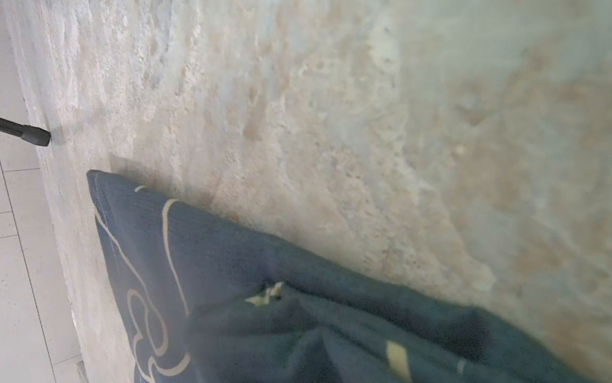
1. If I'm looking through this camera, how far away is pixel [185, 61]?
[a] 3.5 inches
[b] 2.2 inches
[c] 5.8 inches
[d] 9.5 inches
c
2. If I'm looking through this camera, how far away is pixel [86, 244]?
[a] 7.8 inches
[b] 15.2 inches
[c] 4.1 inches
b
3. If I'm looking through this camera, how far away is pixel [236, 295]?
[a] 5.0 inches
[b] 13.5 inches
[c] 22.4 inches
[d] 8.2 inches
a
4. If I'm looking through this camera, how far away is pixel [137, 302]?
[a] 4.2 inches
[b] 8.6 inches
b
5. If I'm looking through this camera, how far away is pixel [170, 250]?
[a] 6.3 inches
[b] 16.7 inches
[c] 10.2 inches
a
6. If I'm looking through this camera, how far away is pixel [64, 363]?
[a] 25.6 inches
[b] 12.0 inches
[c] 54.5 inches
a
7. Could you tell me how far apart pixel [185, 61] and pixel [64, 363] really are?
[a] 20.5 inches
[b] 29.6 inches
b
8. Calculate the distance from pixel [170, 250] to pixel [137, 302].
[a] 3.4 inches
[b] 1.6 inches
a
